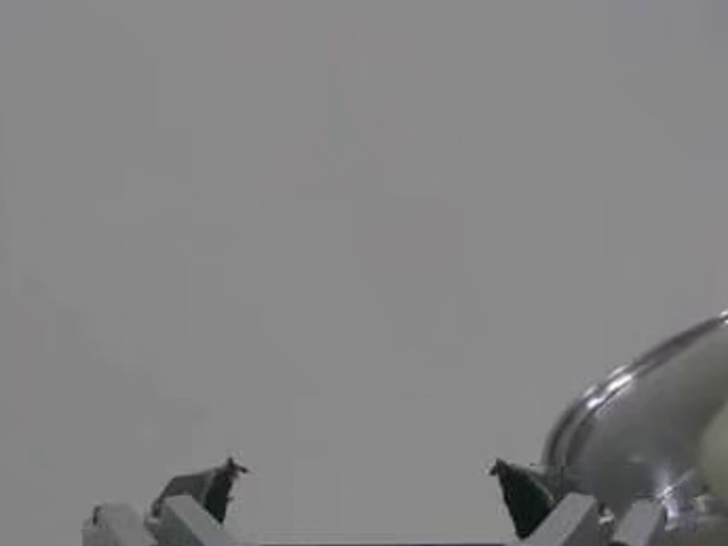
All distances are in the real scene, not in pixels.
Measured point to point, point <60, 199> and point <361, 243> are 25 centimeters apart.
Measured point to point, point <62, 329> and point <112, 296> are 5 centimeters apart.
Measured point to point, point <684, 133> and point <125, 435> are 56 centimeters apart.
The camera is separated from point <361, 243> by 60 centimeters.
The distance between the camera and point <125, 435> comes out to 57 centimeters.
